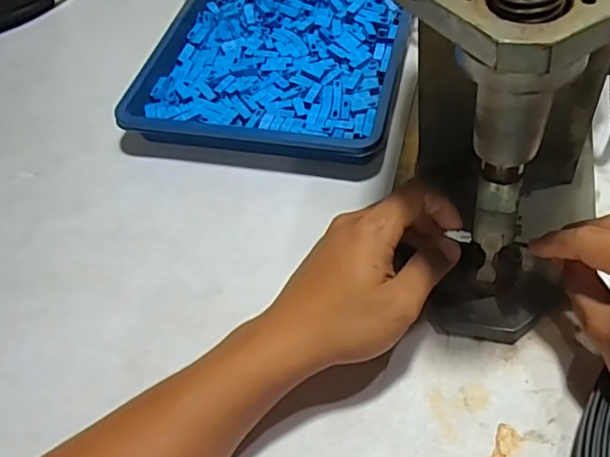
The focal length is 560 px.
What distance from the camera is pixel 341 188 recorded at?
470mm

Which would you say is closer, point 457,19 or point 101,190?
point 457,19

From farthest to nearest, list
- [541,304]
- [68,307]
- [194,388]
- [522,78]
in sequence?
[68,307]
[541,304]
[194,388]
[522,78]

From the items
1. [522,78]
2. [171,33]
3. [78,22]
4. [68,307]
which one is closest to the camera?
[522,78]

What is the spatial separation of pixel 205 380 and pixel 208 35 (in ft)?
1.273

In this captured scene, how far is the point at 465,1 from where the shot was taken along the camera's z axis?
22.5cm

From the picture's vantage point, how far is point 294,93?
514 millimetres

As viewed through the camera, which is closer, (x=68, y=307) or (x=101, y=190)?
(x=68, y=307)

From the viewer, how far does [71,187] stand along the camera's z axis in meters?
0.512

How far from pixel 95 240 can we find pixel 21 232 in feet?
0.218

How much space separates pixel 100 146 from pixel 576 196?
1.373 feet

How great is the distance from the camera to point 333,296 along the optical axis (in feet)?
1.018

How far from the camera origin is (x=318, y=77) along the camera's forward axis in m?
0.517

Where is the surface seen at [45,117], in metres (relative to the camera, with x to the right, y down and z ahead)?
(-0.249, -0.109, 0.567)

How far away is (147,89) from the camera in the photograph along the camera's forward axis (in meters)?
0.529

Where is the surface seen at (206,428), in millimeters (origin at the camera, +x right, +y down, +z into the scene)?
(-50, 105, 303)

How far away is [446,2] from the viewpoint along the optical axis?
22.6cm

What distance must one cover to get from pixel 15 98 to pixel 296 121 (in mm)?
299

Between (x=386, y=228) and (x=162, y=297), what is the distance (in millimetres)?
190

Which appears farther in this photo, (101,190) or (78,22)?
(78,22)

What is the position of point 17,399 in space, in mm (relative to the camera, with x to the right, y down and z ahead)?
(-189, 114, 396)

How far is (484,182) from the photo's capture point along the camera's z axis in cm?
30.2

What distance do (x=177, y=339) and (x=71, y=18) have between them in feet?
1.455
